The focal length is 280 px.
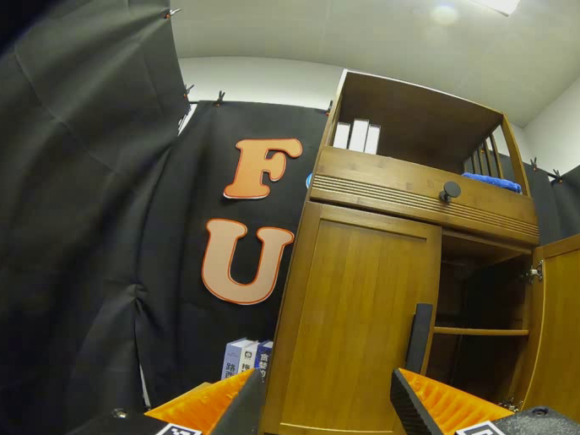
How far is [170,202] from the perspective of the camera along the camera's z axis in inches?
38.86

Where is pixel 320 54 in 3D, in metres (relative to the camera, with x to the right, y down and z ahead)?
(0.198, -1.637, 1.968)

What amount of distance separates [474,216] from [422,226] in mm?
132

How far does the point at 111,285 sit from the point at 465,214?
1.061 m

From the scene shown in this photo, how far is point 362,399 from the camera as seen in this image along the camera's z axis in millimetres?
353

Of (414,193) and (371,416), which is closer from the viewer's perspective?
(371,416)

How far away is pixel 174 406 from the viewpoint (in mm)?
84

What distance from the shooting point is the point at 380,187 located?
516mm

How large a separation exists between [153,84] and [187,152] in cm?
38.3

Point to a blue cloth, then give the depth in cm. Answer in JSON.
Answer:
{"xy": [491, 181], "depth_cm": 53.0}

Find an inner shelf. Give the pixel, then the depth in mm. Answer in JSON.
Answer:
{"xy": [480, 331], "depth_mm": 389}

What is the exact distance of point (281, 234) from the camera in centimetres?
92.5

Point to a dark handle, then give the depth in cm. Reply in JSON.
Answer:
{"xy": [419, 336], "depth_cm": 35.9}

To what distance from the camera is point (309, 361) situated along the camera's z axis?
389mm

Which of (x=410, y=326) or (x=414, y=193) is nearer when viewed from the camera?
(x=410, y=326)

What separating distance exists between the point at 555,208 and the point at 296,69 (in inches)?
82.65

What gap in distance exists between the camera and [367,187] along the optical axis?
517mm

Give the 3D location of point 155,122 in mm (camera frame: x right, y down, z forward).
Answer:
(-556, -446, 945)

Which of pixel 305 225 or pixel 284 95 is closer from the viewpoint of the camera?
pixel 305 225

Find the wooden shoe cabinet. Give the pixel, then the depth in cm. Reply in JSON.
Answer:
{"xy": [383, 270], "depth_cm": 44.2}

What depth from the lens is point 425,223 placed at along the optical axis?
1.591 ft
